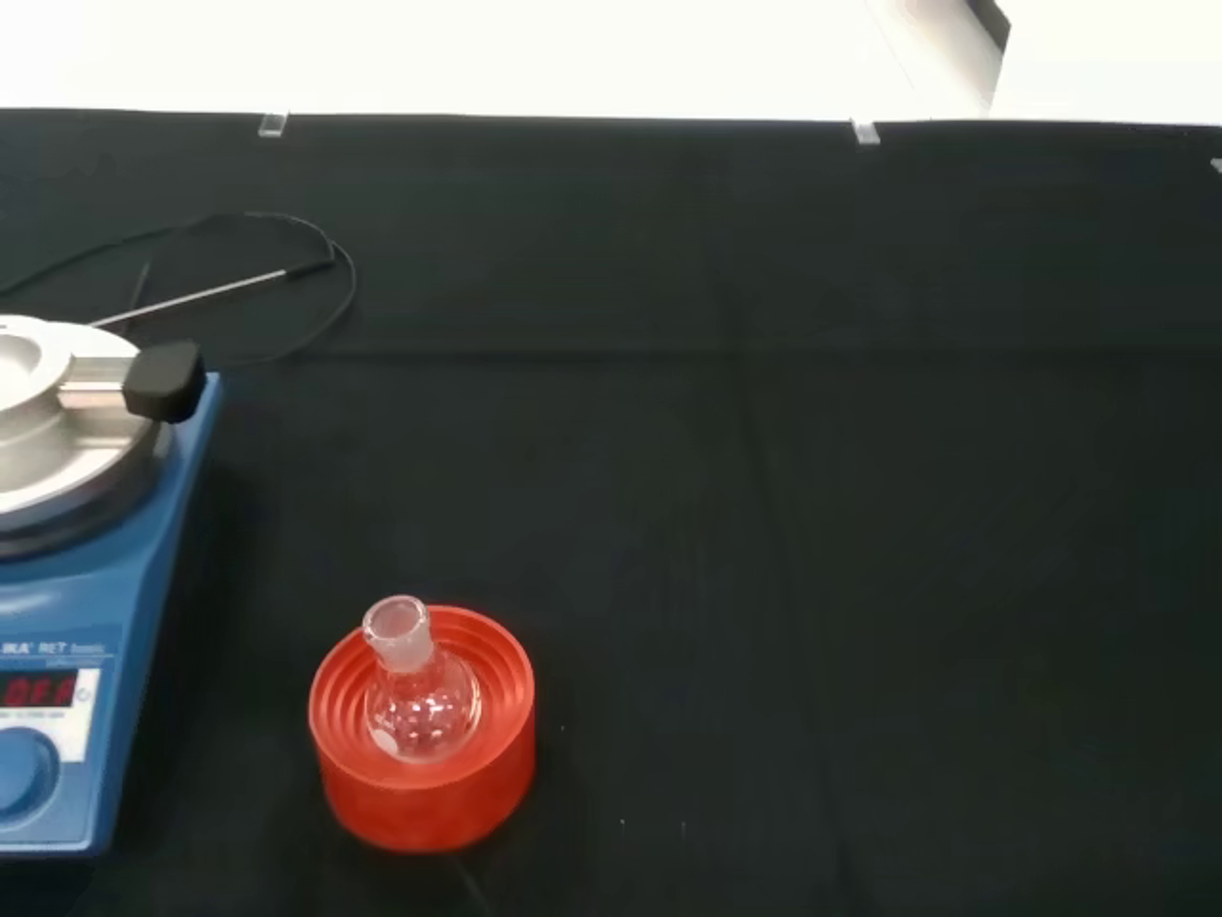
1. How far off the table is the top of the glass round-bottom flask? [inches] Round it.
4 inches
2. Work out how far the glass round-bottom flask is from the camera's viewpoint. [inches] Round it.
19 inches
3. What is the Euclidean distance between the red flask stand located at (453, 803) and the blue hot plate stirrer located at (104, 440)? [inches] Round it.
9 inches
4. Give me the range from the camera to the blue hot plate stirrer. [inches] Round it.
21 inches
